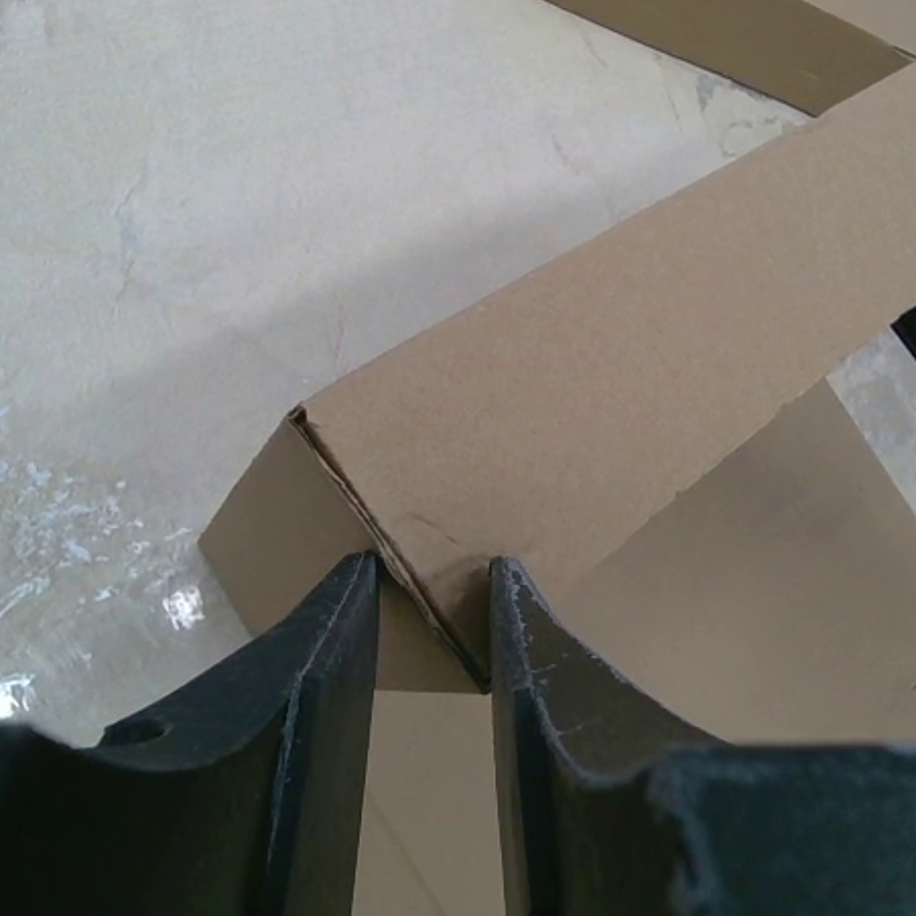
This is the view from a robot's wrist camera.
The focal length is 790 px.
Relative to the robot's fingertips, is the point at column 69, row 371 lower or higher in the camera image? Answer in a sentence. The point at column 69, row 371 is higher in the camera image.
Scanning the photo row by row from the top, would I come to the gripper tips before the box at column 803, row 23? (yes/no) No.
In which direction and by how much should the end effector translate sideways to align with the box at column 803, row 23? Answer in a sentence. Seen from the wrist camera, the box at column 803, row 23 is offset from the fingertips by 7.6 in to the right.
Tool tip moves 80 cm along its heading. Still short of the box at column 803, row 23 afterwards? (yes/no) no
